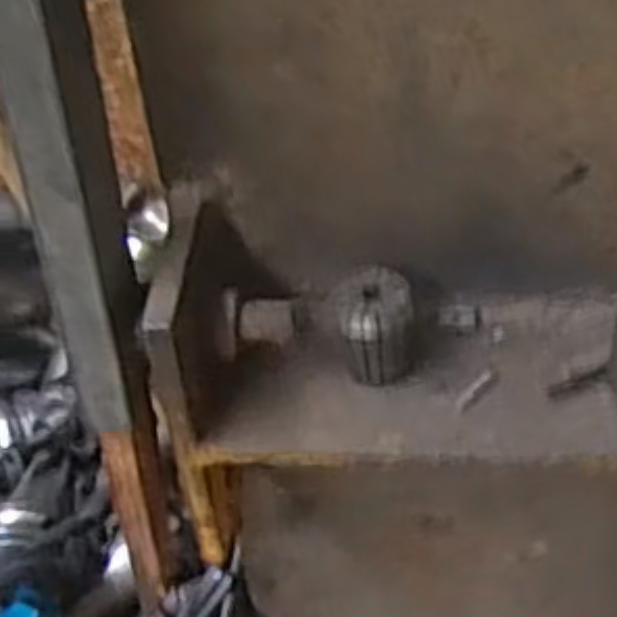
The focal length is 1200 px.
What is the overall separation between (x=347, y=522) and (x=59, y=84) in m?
0.297

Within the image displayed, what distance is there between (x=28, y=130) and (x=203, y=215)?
94mm

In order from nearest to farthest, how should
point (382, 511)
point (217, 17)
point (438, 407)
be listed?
1. point (217, 17)
2. point (438, 407)
3. point (382, 511)

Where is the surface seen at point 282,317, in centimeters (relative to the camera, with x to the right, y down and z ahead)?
(-0.9, 0.4, 44.7)

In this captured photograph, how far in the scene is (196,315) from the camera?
0.436 metres

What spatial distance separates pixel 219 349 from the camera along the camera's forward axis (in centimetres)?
45.2

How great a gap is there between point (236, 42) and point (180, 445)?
0.471 ft

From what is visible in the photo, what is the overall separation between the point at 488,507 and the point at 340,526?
75 millimetres

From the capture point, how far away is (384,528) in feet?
1.957

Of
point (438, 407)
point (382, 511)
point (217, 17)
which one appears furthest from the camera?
point (382, 511)

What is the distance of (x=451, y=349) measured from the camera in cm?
47.5

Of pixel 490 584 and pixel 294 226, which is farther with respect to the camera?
pixel 490 584

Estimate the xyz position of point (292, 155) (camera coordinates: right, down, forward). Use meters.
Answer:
(-0.005, -0.056, 0.447)

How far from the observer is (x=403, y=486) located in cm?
57.6

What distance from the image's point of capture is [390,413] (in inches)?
17.85

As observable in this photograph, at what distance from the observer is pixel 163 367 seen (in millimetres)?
420

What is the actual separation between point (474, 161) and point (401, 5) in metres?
0.069

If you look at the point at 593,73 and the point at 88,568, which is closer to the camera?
the point at 593,73

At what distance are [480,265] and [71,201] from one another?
165 mm

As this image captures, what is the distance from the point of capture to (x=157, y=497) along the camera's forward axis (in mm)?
502

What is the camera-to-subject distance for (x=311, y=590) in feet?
2.080

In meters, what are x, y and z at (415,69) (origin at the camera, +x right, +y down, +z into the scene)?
(0.037, -0.081, 0.415)
